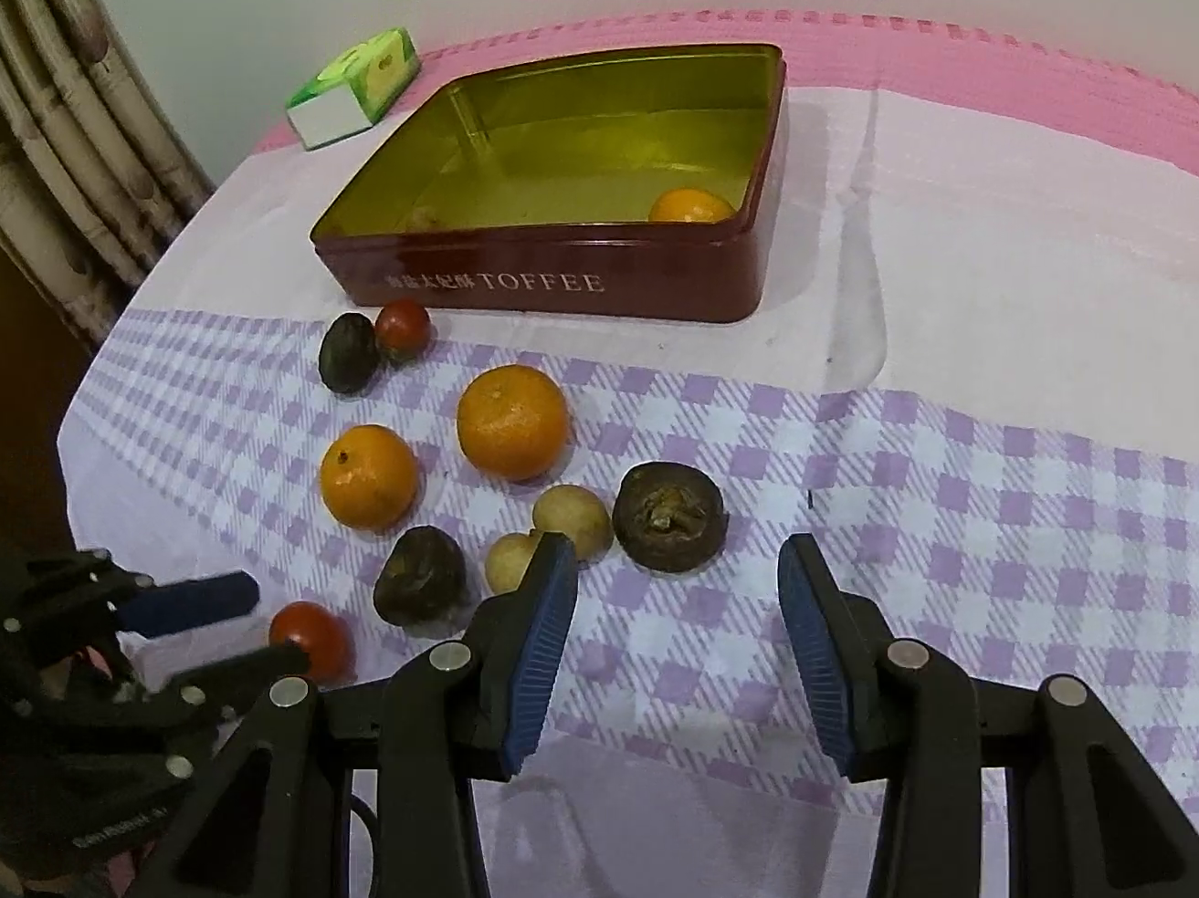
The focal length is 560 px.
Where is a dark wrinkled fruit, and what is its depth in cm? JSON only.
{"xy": [671, 518], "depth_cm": 16.6}
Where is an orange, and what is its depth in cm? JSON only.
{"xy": [509, 412], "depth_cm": 18.7}
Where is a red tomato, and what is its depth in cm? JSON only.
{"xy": [301, 621], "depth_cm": 16.0}
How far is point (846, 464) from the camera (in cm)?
18.2
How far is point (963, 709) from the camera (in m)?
0.062
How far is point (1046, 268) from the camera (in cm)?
22.0
